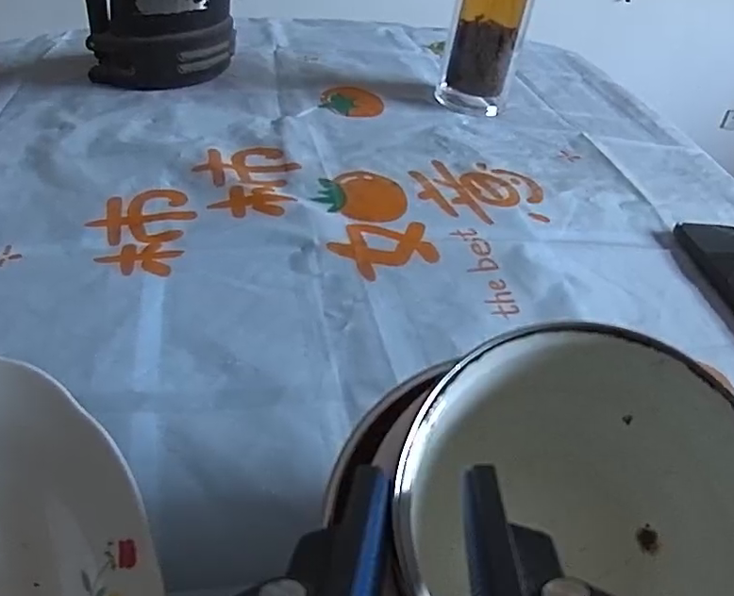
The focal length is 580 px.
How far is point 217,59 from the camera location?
0.463 meters

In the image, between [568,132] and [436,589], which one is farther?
[568,132]

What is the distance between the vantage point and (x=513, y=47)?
45.2 cm

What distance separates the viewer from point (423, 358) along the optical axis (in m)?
0.253

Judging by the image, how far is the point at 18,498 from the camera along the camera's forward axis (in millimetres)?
153

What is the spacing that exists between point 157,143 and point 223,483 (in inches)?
10.29

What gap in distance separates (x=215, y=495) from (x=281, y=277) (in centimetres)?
12.1

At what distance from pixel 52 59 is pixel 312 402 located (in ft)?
1.644

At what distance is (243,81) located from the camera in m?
0.469

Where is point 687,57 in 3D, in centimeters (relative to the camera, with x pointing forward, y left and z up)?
(187.6, -122.6, 98.0)

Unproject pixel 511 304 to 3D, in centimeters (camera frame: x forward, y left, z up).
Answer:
(29.0, -7.4, -0.3)

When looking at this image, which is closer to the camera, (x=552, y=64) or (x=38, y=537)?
(x=38, y=537)

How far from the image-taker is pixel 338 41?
58.8cm

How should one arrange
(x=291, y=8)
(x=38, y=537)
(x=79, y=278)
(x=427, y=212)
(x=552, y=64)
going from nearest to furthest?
(x=38, y=537)
(x=79, y=278)
(x=427, y=212)
(x=552, y=64)
(x=291, y=8)

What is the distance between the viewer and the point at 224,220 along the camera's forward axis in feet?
1.023

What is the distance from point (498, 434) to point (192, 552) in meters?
0.108

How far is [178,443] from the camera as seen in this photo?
0.204 m

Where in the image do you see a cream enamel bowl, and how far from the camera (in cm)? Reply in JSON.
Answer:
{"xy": [614, 448], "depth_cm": 15.5}
